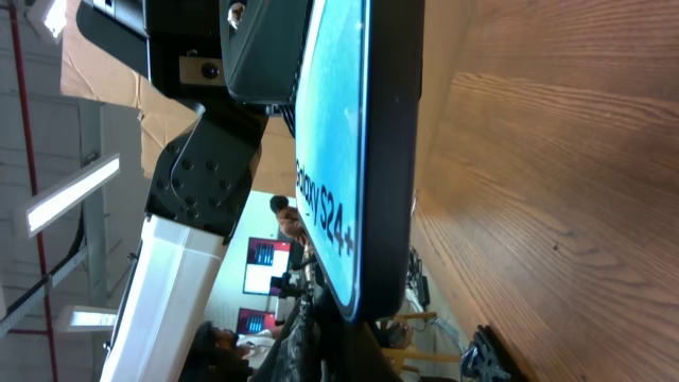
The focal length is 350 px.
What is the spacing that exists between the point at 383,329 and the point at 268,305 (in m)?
1.195

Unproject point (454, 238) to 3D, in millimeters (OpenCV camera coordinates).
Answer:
(233, 97, 674)

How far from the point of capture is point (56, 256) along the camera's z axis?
3073 millimetres

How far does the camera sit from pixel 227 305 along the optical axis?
10.790 ft

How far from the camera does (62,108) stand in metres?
3.277

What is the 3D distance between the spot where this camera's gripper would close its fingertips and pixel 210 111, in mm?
154

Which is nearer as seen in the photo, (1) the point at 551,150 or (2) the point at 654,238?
(2) the point at 654,238

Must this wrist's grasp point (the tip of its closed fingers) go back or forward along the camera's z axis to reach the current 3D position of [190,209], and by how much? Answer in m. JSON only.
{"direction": "forward", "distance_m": 0.122}

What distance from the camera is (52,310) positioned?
292.4cm

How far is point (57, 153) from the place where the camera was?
336.5cm

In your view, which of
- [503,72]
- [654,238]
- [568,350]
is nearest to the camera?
[654,238]

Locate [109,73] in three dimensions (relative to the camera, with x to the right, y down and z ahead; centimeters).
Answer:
(-49.9, -25.4, 75.0)

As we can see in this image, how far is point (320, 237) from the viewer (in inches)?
2.96

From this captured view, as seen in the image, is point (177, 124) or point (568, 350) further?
point (177, 124)

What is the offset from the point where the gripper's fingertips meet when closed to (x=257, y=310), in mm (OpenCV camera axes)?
(-663, 984, 2782)

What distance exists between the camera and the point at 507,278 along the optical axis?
0.510 metres

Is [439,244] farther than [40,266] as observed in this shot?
No

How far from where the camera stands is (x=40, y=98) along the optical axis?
3200mm

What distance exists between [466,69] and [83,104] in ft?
12.764

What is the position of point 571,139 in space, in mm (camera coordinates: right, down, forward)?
(299, -63, 433)

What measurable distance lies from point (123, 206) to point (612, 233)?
4.079 metres

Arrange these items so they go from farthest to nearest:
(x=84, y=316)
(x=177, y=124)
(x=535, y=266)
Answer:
(x=84, y=316)
(x=177, y=124)
(x=535, y=266)

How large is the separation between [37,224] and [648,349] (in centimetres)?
284.1

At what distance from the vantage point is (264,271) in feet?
9.314

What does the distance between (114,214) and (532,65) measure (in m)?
4.014

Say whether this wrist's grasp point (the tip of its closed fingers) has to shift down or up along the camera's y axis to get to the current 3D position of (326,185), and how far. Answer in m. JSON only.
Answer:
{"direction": "up", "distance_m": 0.036}

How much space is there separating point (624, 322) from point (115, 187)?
4.119 meters
